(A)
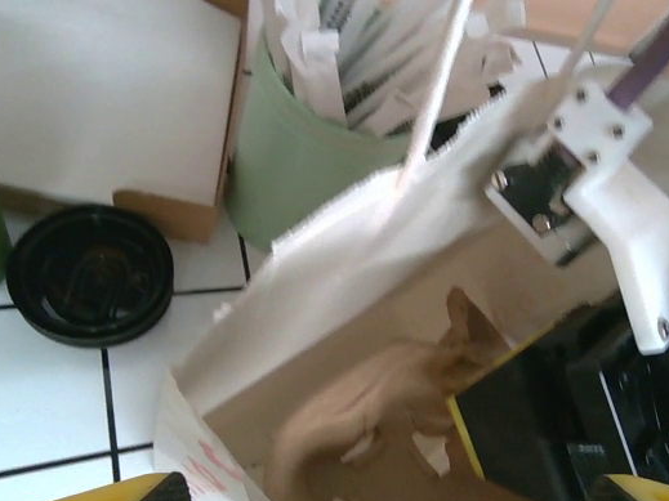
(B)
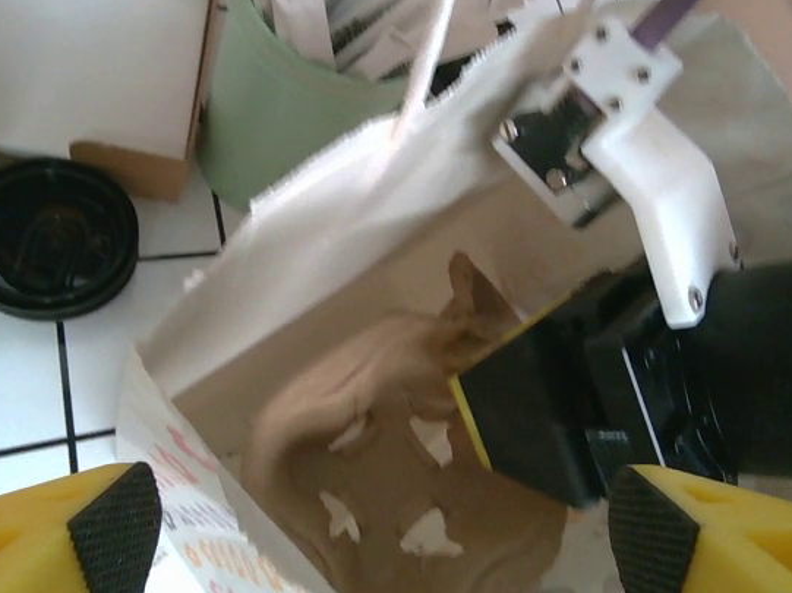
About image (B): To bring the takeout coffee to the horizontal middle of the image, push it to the right.
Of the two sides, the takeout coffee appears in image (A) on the left.
